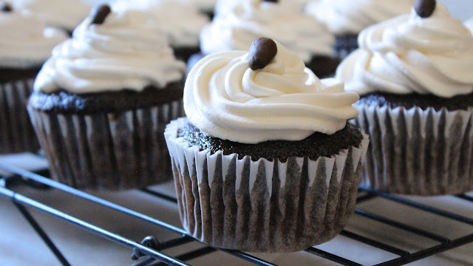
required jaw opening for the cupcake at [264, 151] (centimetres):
7
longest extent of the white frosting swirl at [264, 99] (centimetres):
6
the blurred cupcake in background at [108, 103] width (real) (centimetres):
8
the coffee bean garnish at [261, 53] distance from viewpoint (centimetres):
27
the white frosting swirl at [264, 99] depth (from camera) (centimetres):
27
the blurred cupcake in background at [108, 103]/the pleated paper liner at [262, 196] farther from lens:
blurred cupcake in background
